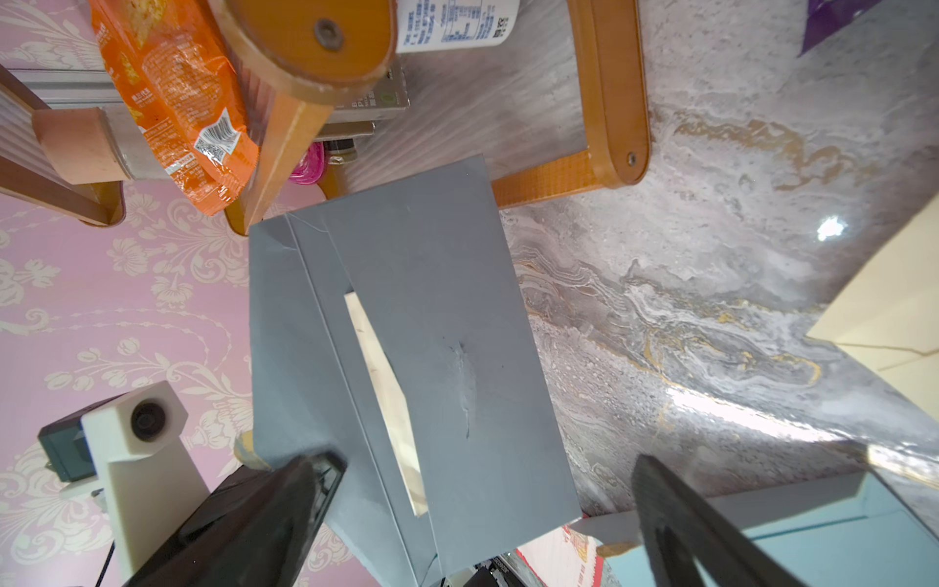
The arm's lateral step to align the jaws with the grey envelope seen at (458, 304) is 0.3 inches left.
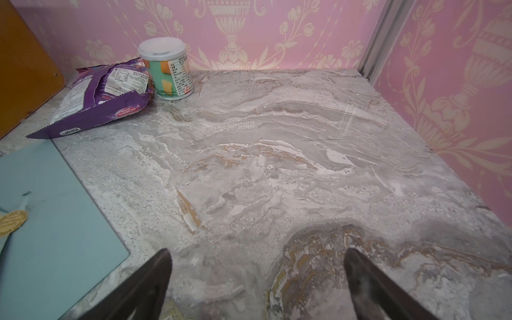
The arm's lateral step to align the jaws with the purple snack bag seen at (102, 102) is 8.1 inches left.
